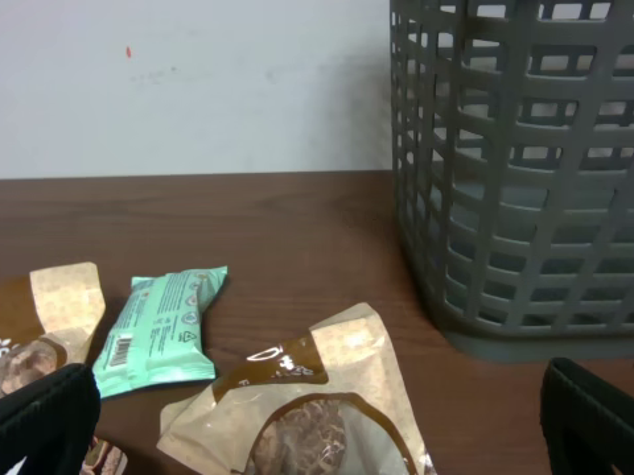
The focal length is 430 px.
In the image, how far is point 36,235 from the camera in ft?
1.55

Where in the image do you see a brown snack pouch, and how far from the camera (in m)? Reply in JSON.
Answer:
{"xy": [297, 409], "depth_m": 0.231}

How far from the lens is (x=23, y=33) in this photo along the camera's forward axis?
51.4 cm

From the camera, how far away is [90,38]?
1.709 feet

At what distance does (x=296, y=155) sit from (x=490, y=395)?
1.365ft

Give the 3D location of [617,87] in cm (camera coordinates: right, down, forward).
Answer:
(12.9, -6.5, 18.9)

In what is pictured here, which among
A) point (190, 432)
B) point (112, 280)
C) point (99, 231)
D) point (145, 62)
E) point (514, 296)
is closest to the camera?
point (190, 432)

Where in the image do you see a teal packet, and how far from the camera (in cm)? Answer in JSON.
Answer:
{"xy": [160, 329], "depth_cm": 29.9}

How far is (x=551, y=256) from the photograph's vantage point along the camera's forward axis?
24.6cm

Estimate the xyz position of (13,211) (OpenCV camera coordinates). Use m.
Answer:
(-0.383, -0.033, 0.522)

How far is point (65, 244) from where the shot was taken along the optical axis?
1.498ft

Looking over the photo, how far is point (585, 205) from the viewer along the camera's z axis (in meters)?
0.23

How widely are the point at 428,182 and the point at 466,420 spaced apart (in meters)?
0.16

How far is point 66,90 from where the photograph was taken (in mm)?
551

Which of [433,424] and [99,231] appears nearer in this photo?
[433,424]

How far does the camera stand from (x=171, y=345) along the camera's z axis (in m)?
0.29

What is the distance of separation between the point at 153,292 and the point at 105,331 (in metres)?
0.05

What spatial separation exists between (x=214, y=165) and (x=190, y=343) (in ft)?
1.24

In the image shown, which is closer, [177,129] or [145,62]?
[145,62]
